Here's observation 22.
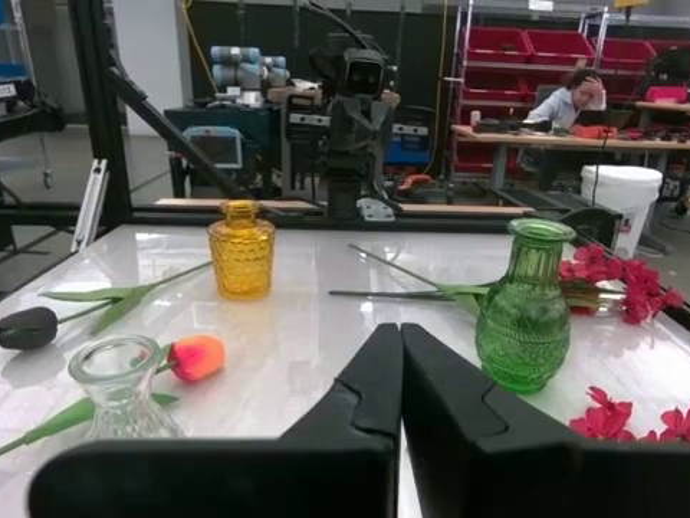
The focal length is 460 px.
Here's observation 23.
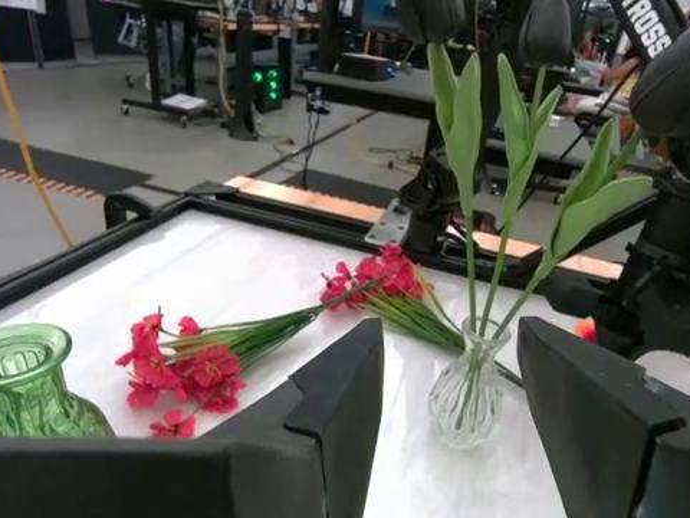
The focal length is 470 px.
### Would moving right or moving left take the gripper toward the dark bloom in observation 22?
left

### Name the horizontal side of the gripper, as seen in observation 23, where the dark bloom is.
right

